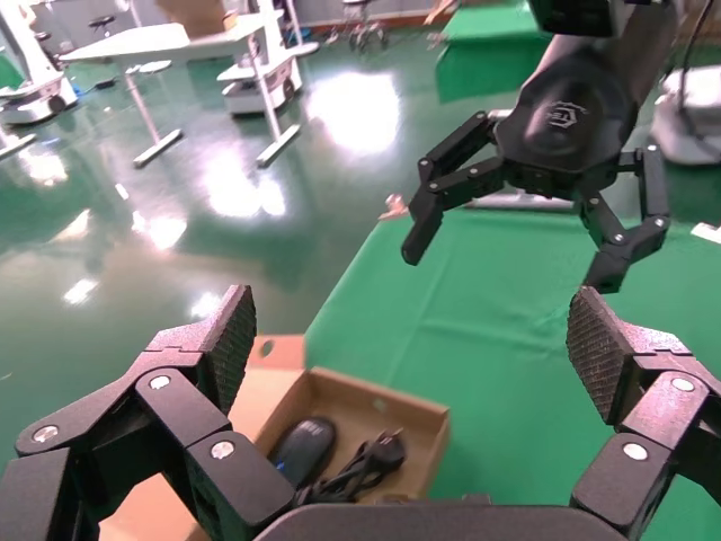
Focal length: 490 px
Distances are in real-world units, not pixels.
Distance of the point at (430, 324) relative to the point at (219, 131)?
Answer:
approximately 297 centimetres
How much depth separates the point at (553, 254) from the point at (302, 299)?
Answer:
approximately 108 centimetres
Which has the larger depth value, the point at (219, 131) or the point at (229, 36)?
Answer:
the point at (219, 131)
